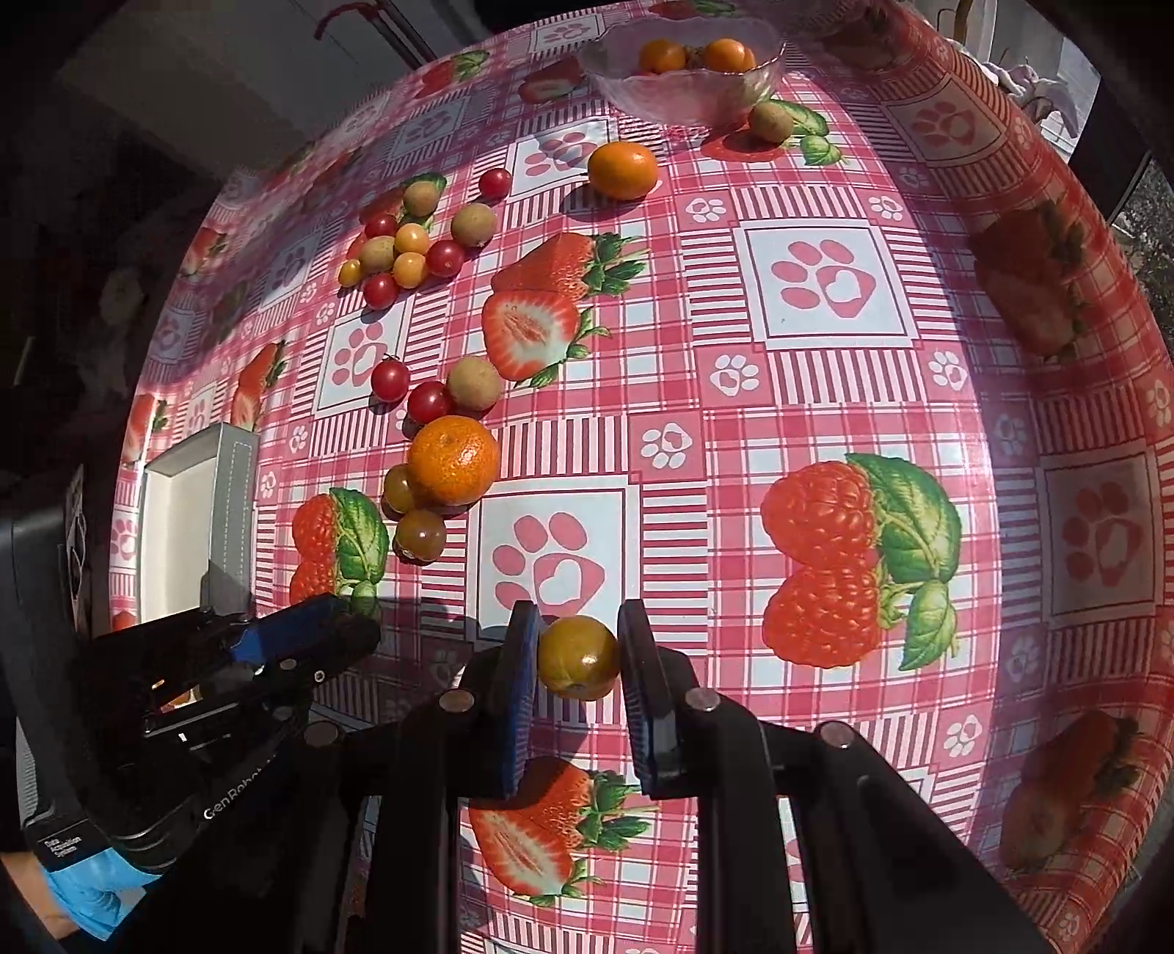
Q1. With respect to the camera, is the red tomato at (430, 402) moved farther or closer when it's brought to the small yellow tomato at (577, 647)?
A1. closer

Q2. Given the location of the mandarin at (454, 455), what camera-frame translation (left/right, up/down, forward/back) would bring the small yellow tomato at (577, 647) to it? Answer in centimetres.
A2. 4.8 to the left, then 5.5 up, then 6.2 forward

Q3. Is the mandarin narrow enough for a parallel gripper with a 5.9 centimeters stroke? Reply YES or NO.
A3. YES

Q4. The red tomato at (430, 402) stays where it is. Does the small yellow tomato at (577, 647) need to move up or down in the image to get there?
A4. up

